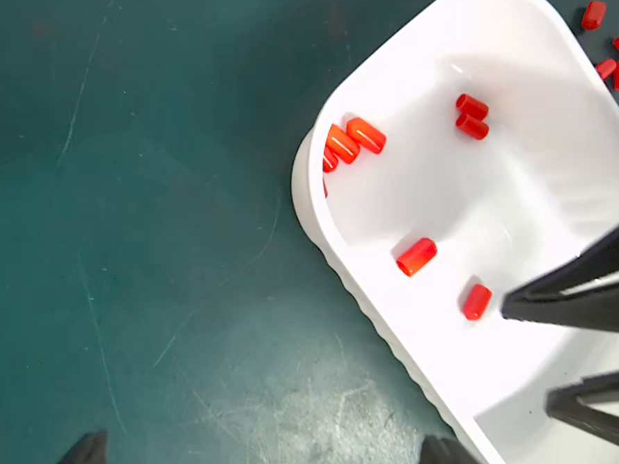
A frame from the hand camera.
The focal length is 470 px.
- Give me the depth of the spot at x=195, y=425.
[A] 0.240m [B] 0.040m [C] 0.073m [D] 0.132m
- [A] 0.240m
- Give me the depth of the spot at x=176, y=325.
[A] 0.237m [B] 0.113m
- [A] 0.237m
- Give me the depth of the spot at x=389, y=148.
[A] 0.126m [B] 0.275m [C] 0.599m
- [B] 0.275m
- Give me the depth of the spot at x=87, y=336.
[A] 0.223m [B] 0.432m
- [A] 0.223m
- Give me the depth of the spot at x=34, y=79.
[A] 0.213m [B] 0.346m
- [A] 0.213m
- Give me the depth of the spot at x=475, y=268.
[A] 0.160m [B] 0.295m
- [B] 0.295m
